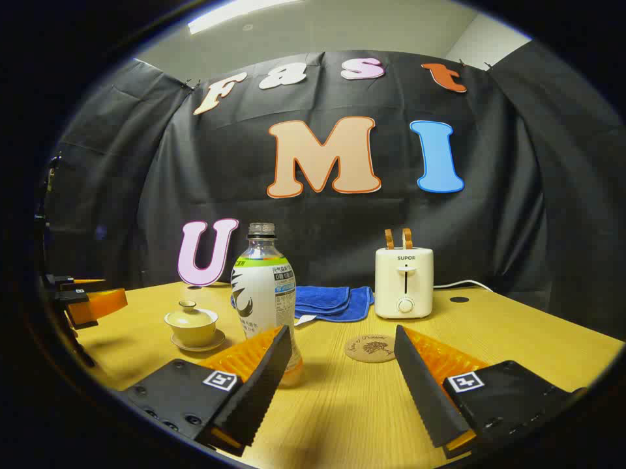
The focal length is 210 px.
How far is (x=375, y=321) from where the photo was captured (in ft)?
1.284

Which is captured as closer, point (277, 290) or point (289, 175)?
point (277, 290)

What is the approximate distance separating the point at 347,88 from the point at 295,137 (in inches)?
13.18

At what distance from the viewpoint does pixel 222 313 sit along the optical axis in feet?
1.527

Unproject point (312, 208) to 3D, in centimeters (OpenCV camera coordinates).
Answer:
(-0.4, -9.9, 69.5)

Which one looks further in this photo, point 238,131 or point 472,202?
point 238,131

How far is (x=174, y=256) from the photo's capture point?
71.7 centimetres

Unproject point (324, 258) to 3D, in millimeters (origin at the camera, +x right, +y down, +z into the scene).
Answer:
(37, 89, 687)

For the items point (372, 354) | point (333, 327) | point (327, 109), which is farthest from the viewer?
point (327, 109)

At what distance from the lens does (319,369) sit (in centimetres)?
23.3

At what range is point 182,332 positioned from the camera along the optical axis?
0.228 meters

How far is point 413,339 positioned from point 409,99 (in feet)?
2.905

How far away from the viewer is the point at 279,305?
18.4 cm

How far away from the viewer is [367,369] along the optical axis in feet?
0.731

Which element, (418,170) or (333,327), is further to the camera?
(418,170)

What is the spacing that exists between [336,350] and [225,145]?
2.741 ft

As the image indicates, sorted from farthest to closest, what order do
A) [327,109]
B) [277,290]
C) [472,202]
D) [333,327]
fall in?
[327,109] > [472,202] > [333,327] > [277,290]

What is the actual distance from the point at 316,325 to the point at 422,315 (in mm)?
223

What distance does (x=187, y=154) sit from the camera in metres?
0.709

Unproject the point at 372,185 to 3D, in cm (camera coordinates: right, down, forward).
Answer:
(18.6, -17.9, 64.1)

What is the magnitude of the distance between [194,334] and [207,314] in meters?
0.060

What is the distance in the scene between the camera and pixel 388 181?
0.627 meters

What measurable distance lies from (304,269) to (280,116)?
684mm
